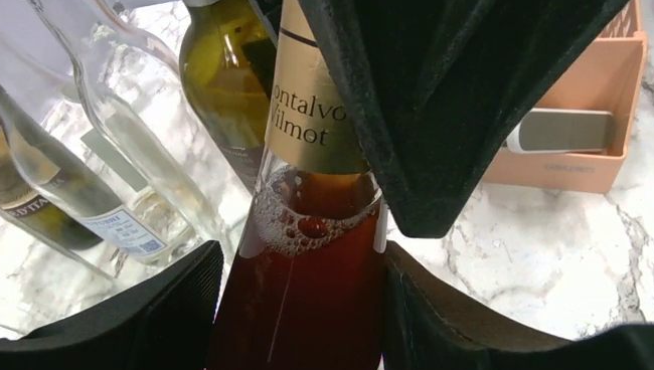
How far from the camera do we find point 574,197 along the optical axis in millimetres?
329

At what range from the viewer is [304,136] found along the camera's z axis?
0.09 meters

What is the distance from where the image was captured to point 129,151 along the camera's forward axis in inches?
9.29

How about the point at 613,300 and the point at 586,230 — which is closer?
the point at 613,300

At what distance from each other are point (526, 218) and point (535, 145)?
68 millimetres

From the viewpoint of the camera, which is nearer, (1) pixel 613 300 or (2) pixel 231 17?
(2) pixel 231 17

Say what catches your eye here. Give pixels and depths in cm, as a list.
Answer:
- wine bottle (298, 352): 10.9 cm

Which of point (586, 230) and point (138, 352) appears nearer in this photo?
point (138, 352)

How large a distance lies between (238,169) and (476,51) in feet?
0.61

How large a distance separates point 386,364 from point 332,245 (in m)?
0.05

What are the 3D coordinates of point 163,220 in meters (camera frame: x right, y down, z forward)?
(-0.132, 0.029, 0.347)

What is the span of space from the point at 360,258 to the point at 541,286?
0.794 feet

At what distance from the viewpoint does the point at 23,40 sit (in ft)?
1.87

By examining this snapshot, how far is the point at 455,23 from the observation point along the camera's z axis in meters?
0.07

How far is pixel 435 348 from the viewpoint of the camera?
8.1 centimetres

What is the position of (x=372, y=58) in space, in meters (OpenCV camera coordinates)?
(0.007, -0.019, 0.067)

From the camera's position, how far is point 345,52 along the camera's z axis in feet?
0.21

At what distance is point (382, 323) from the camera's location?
0.12 metres
